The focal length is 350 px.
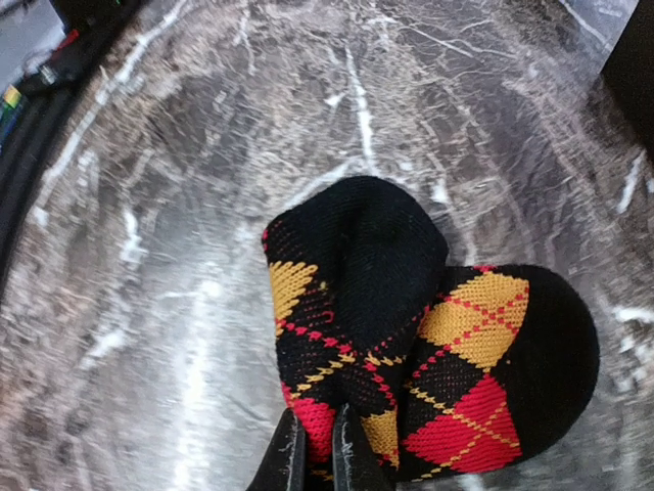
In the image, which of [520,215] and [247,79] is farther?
[247,79]

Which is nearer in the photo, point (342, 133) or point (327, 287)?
point (327, 287)

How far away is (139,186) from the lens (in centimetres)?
15.4

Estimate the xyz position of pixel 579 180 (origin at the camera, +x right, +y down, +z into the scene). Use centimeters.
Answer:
(13.0, -3.2, 13.7)

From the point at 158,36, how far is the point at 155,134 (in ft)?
0.36

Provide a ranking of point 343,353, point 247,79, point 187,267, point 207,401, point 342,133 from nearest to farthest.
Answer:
1. point 343,353
2. point 207,401
3. point 187,267
4. point 342,133
5. point 247,79

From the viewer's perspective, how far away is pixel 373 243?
99 mm

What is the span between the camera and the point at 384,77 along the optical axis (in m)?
0.17

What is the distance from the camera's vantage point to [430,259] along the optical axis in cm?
10.1

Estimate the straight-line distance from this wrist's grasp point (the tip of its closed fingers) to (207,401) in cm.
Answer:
4.5

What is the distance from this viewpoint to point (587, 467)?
89 millimetres

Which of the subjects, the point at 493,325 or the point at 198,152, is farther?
the point at 198,152

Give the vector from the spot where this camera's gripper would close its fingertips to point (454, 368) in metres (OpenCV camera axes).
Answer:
(0.042, -0.014, 0.005)

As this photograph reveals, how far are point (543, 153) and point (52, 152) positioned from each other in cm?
28.2

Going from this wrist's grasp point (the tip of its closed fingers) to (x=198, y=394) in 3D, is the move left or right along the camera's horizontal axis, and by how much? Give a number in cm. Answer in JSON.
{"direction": "left", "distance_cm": 4.4}

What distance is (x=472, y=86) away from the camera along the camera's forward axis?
0.538ft

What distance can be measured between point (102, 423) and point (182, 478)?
0.04m

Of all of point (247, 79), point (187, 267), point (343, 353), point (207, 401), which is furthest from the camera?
point (247, 79)

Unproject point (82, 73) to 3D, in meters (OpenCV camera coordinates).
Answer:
(-0.173, -0.127, 0.196)

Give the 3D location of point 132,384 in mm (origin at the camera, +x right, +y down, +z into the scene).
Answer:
(-73, 54, 118)

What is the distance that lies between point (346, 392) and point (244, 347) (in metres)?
0.05

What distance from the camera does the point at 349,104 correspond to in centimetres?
16.3

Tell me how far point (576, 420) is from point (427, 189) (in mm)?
114

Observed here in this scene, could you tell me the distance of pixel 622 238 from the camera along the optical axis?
0.12 m

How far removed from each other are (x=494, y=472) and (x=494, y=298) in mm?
64

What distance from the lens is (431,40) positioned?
0.18 metres

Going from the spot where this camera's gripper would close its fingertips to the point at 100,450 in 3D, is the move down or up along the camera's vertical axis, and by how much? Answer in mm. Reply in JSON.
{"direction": "down", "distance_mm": 31}
